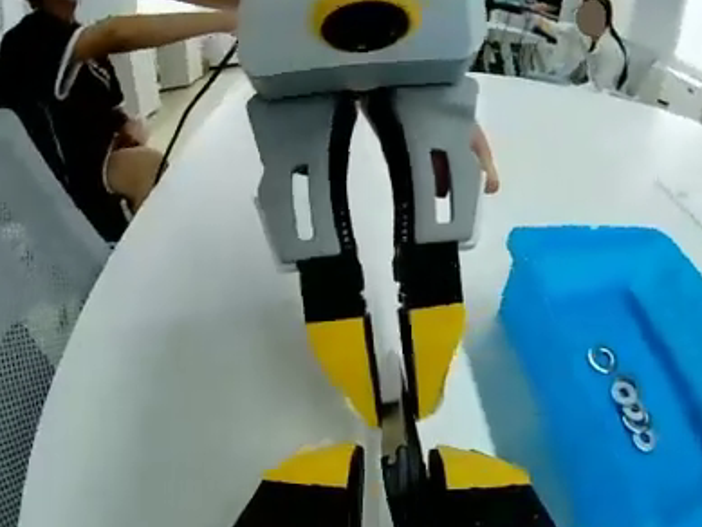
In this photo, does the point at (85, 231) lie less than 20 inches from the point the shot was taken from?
Yes.
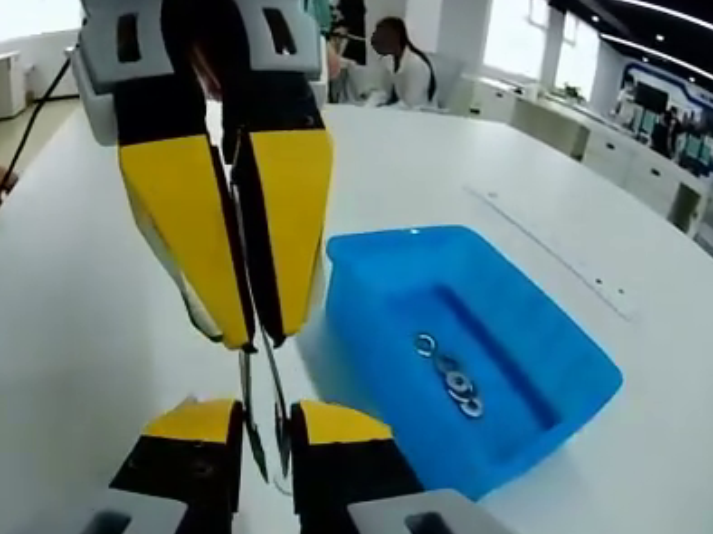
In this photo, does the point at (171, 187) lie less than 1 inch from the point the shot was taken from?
No.
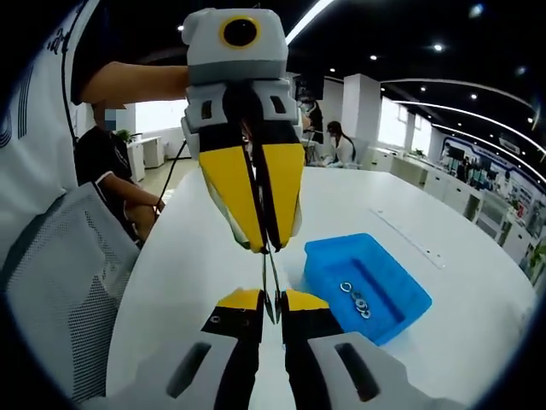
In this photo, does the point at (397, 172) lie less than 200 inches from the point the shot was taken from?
Yes.
